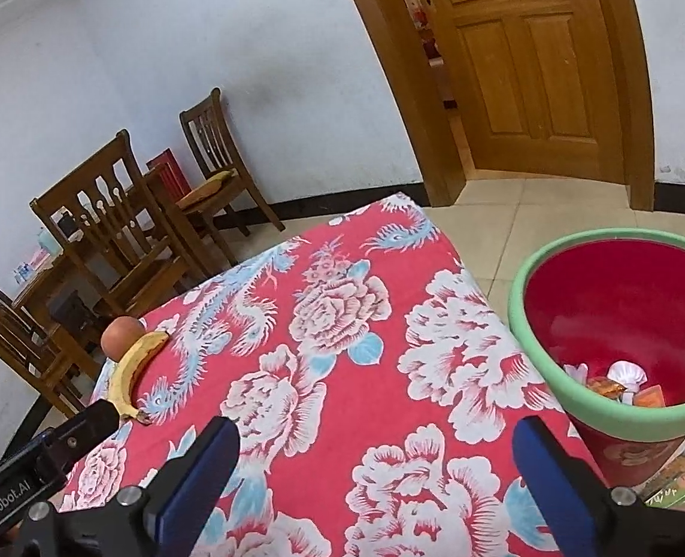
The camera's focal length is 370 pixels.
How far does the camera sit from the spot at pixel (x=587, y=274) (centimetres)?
35.3 cm
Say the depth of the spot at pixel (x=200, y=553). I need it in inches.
8.3 in
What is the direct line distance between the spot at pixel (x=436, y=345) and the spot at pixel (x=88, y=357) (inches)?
54.3 in
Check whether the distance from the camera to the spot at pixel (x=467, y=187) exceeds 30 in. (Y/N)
Y
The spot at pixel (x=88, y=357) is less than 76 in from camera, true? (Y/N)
Y
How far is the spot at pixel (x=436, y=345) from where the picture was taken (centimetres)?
28.8 cm
